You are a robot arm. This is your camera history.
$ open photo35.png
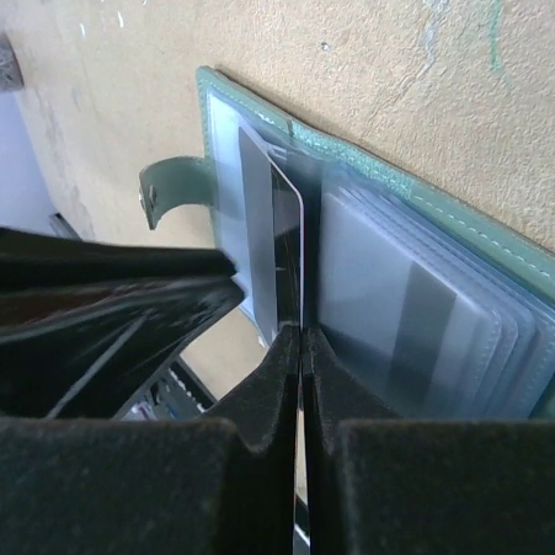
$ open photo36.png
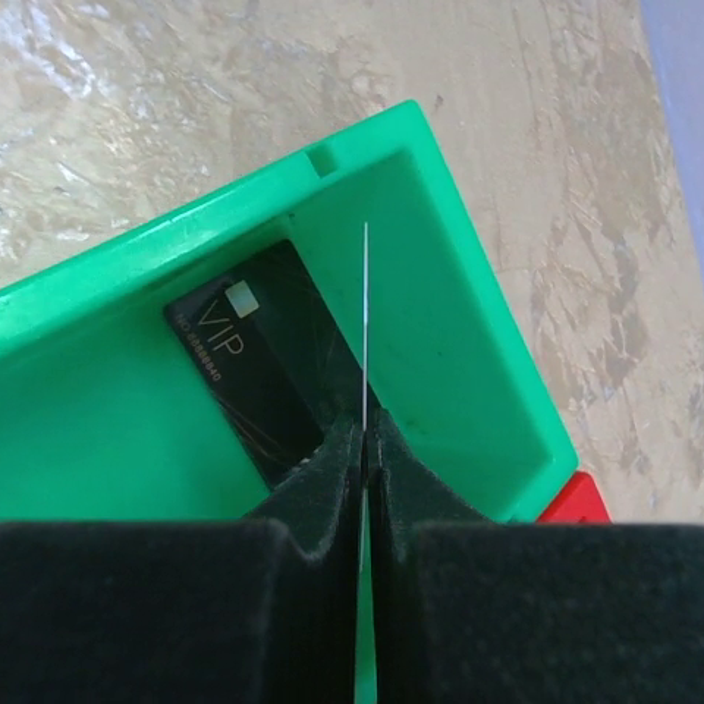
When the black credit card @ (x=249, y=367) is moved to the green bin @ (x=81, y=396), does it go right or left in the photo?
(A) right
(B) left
(B) left
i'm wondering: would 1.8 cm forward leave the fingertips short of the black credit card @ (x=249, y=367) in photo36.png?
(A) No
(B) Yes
(B) Yes
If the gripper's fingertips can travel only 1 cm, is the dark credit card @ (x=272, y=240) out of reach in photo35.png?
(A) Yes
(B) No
(A) Yes
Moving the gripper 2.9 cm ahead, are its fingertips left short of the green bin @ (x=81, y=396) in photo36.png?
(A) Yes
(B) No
(B) No
